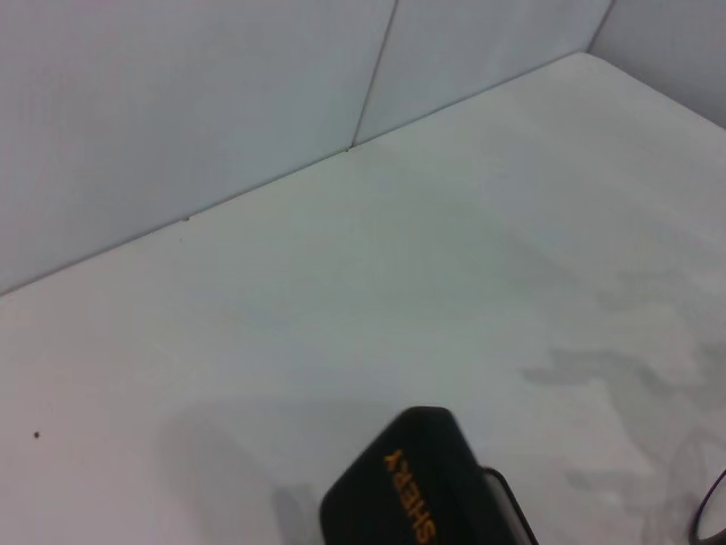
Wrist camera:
Q: If you measured from the camera, would the pale wall seen at (227, 102) or point (660, 68) be closer?
A: the pale wall seen at (227, 102)
Q: How far away from the viewer does point (387, 408) sit?
A: 12.4 in
Q: Which one is closer to the lens, point (559, 296) or point (652, 434), in this image?
A: point (652, 434)
Q: Say the depth of point (246, 145).
A: 14.4 in
